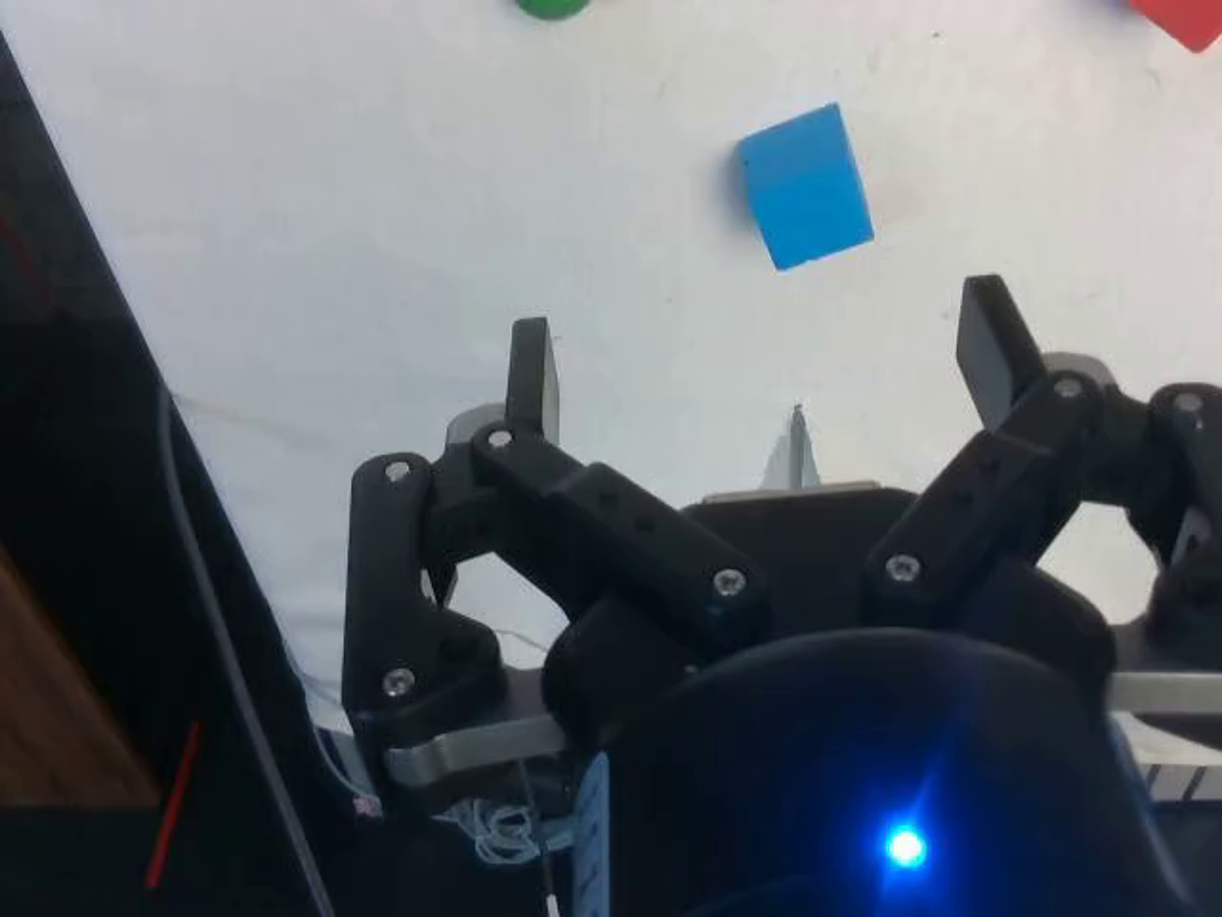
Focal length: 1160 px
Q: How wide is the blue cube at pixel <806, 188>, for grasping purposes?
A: roughly 50 mm
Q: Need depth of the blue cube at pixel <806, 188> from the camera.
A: roughly 539 mm
